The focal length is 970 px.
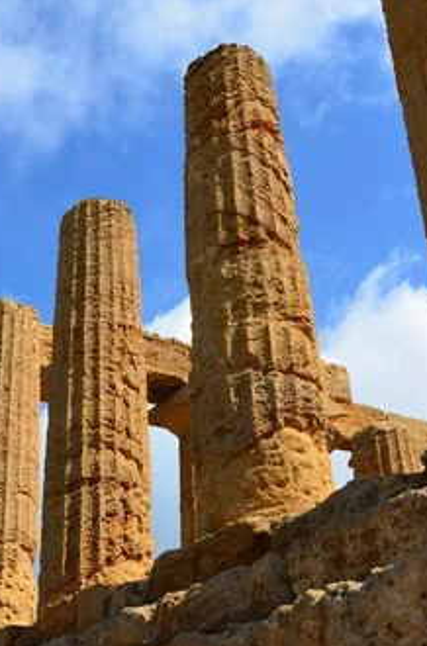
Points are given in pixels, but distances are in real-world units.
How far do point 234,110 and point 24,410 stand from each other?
664 cm

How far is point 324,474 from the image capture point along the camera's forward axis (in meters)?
7.82

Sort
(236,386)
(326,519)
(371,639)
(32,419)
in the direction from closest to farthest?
1. (371,639)
2. (326,519)
3. (236,386)
4. (32,419)

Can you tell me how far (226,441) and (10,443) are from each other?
692 centimetres

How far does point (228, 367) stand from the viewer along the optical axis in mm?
8109

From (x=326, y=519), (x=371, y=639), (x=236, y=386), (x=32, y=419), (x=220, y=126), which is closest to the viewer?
(x=371, y=639)

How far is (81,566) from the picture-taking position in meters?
10.2

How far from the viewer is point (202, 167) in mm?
9402

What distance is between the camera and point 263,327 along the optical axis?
27.0 feet

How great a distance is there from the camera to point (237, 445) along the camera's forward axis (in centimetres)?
767

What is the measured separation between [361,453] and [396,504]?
13.3m

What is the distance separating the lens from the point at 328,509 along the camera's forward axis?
5572mm

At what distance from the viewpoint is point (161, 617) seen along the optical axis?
626cm

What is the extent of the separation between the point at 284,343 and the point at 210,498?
58.0 inches

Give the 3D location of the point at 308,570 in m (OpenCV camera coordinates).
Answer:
(0.52, 1.37, 5.36)

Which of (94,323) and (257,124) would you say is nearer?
(257,124)

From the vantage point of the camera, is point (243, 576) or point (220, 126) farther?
point (220, 126)

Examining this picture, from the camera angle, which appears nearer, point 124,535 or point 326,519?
point 326,519

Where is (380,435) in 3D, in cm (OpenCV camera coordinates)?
(307, 207, 1790)

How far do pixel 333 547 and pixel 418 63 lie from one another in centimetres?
374

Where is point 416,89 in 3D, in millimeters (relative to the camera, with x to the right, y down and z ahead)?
(1473, -1704, 7089)

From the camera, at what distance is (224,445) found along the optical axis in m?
7.74

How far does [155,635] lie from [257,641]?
1.35m
